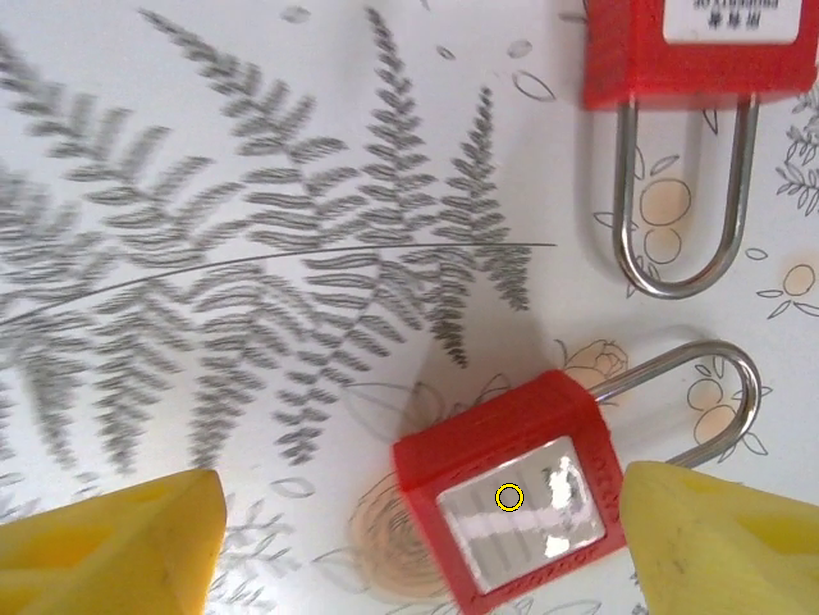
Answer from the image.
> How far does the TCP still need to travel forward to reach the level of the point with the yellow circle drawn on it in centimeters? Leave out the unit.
0.7
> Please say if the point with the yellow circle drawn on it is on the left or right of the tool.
right
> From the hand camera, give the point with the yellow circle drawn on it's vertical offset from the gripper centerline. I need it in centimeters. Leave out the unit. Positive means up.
-0.9
